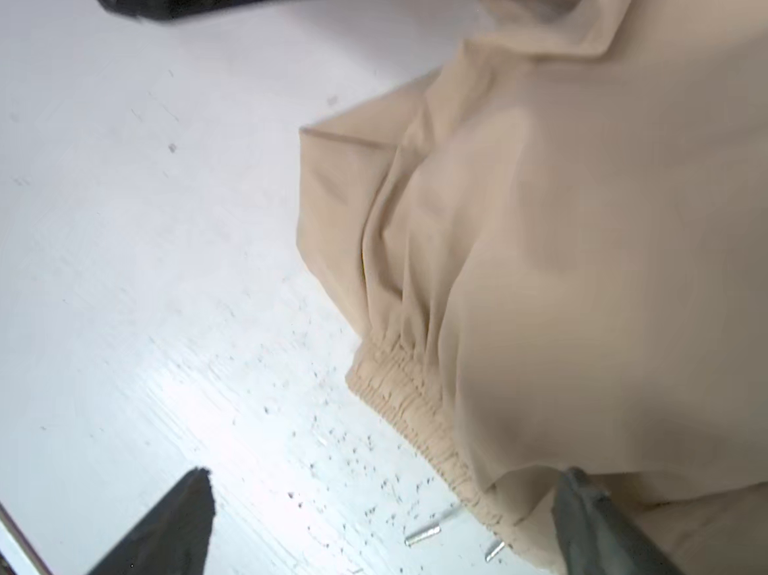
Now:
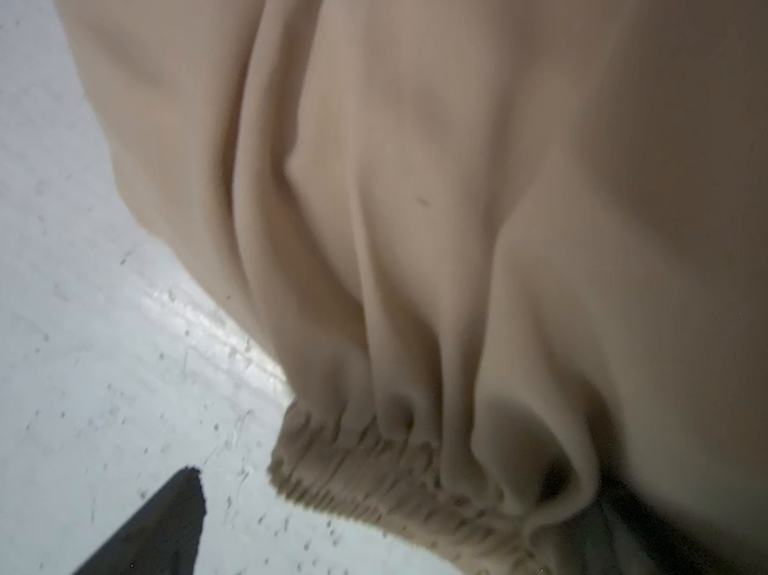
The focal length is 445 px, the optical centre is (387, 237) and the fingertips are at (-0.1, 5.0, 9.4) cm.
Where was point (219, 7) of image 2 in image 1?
[370, 175]
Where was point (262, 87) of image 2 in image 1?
[383, 208]
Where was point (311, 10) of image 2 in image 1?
[406, 179]
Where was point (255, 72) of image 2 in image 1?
[379, 199]
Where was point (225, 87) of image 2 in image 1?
[368, 206]
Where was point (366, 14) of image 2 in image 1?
[426, 188]
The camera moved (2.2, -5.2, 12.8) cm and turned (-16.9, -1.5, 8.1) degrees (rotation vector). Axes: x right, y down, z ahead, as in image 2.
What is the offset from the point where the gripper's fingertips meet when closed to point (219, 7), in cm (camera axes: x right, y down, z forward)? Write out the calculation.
In image 1: (370, 175)
Lens distortion: small
Corrected for the turn = (370, 175) rotated by (16.9, 1.5, -8.1) degrees = (361, 34)
Parallax in x = 361 − 219 = 142 px
Pixels from centre = 361 − 387 = -26 px
Depth = (focal length × move right − pixels from centre × move ahead) ÷ parallax = (445 × 2.2 − (-26) × 12.8) ÷ 142 = (979 − (-332.8)) ÷ 142 = 1311.8 ÷ 142 = 9.2 cm
Right of the camera ≈ -3.5 cm
Down from the camera ≈ -4.5 cm
From the fingertips = (right, down, depth) − fingertips = (-3.5, -4.5, 9.2) − (-0.1, 5.0, 9.4) = (-3.4, -9.5, -0.2) cm
Would the fingertips close on that exact spot? no
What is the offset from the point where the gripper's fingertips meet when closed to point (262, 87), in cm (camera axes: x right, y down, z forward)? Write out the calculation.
In image 1: (383, 208)
Lens distortion: small
Corrected for the turn = (383, 208) rotated by (16.9, 1.5, -8.1) degrees = (381, 70)
Parallax in x = 381 − 262 = 119 px
Pixels from centre = 381 − 387 = -6 px
Depth = (focal length × move right − pixels from centre × move ahead) ÷ parallax = (445 × 2.2 − (-6) × 12.8) ÷ 119 = (979 − (-76.8)) ÷ 119 = 1055.8 ÷ 119 = 8.9 cm
Right of the camera ≈ -2.5 cm
Down from the camera ≈ -2.8 cm
From the fingertips = (right, down, depth) − fingertips = (-2.5, -2.8, 8.9) − (-0.1, 5.0, 9.4) = (-2.4, -7.8, -0.5) cm
Would the fingertips close on that exact spot? no
